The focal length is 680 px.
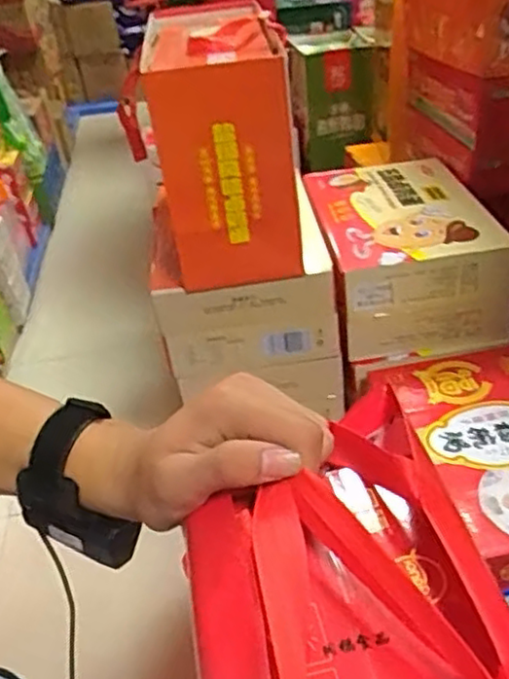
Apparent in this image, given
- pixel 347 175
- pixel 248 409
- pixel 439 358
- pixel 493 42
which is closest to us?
pixel 248 409

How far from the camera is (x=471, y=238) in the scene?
0.994 m

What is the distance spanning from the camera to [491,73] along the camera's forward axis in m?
1.110

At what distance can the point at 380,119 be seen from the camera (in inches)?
67.32

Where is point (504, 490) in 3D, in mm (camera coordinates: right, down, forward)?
(288, 174, 758)

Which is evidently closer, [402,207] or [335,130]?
[402,207]

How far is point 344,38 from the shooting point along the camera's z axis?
191.6 cm

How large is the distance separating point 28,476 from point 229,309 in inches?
23.75

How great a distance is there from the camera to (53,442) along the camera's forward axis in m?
0.379

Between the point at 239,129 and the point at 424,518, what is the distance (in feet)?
2.119

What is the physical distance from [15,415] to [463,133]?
1.029 m

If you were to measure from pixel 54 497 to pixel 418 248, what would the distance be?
0.723 meters

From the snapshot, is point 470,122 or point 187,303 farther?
point 470,122

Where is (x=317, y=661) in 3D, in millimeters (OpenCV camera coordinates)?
(25, 129, 262)

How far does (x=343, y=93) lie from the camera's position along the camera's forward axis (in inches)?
71.35

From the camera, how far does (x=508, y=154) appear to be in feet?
3.892

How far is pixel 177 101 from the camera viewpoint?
2.698 ft

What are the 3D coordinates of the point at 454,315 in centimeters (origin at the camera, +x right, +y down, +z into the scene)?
(29.5, -3.5, 100.3)

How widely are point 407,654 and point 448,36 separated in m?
1.179

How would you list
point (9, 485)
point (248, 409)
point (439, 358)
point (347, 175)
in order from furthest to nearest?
point (347, 175)
point (439, 358)
point (9, 485)
point (248, 409)

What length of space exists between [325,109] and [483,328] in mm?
1030

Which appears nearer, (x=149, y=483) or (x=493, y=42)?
(x=149, y=483)

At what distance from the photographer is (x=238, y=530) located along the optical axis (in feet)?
0.983
